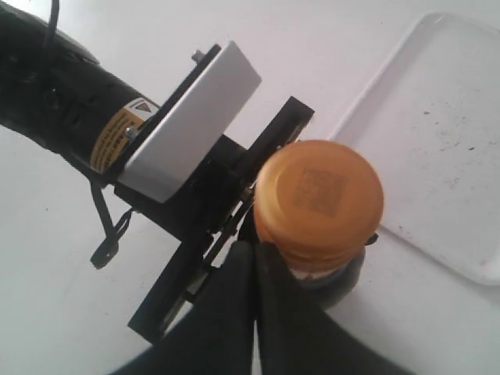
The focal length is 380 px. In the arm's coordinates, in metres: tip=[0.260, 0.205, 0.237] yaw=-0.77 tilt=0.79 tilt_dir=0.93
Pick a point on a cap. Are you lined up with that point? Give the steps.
Cap: pixel (318, 199)
Where the gripper would land if lowered vertically: (274, 320)
Offset right in the image ≈ 0.022 m
Offset up in the image ≈ 0.020 m
Image right, in the arm's axes = (cos(yaw), sin(yaw)) = (cos(-0.77), sin(-0.77)) = (0.718, -0.696)
Image up, in the arm's axes = (-sin(yaw), cos(yaw)) = (0.696, 0.718)
Move = offset right × image right + offset up × image up = 0.022 × (0.718, -0.696) + 0.020 × (0.696, 0.718) = (0.030, -0.001) m
Goal = tip + move = (0.260, 0.205) + (0.030, -0.001) = (0.290, 0.204) m
Length of the move = √(0.030² + (-0.001)²) = 0.030 m
Lined up (within 0.02 m)? 0.030 ≥ 0.02, so no
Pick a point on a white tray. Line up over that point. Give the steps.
White tray: pixel (438, 133)
Where the gripper would land if lowered vertically: (274, 320)
Offset right in the image ≈ 0.170 m
Offset up in the image ≈ 0.180 m
Image right, in the arm's axes = (cos(yaw), sin(yaw)) = (cos(-0.77), sin(-0.77)) = (0.718, -0.696)
Image up, in the arm's axes = (-sin(yaw), cos(yaw)) = (0.696, 0.718)
Move = offset right × image right + offset up × image up = 0.170 × (0.718, -0.696) + 0.180 × (0.696, 0.718) = (0.247, 0.011) m
Goal = tip + move = (0.260, 0.205) + (0.247, 0.011) = (0.507, 0.216) m
Length of the move = √(0.247² + 0.011²) = 0.247 m
Lined up to begin with (within 0.02 m)? 0.247 ≥ 0.02, so no
